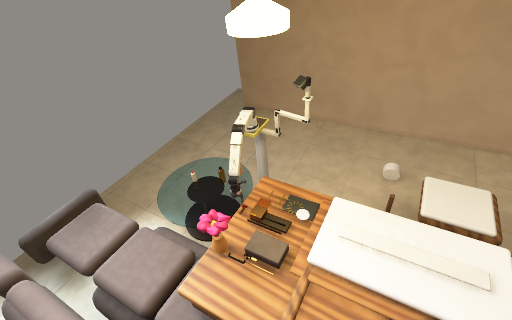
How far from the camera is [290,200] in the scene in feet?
6.044

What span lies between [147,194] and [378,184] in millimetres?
2651

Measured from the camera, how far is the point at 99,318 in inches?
83.39

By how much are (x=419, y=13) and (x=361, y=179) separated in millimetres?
1830

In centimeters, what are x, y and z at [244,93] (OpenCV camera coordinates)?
(-19.5, -112.8, 454.4)

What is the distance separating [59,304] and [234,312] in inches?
34.49

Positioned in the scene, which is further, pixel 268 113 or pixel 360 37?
pixel 268 113

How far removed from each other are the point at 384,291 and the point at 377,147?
251.4 cm

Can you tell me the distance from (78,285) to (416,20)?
4.172 metres

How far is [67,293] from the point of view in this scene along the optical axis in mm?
2304

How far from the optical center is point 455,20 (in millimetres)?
2672

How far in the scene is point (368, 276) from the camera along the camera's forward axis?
1.337 metres

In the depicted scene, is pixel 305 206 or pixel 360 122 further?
pixel 360 122

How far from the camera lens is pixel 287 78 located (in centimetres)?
397.5

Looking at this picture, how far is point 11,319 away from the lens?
1.314m

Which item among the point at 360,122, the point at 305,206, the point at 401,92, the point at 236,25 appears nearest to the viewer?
the point at 236,25

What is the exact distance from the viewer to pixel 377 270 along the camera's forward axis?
53.42 inches

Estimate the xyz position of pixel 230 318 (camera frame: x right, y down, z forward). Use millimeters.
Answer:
(-124, 772, 1305)

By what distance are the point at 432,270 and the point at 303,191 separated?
85.8cm

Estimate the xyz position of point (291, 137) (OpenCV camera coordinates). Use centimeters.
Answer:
(50.6, -32.1, 381.9)

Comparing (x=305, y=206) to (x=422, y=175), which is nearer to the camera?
(x=305, y=206)

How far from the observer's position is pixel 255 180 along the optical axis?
10.472ft

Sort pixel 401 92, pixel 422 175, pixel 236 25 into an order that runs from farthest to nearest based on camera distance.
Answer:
1. pixel 401 92
2. pixel 422 175
3. pixel 236 25
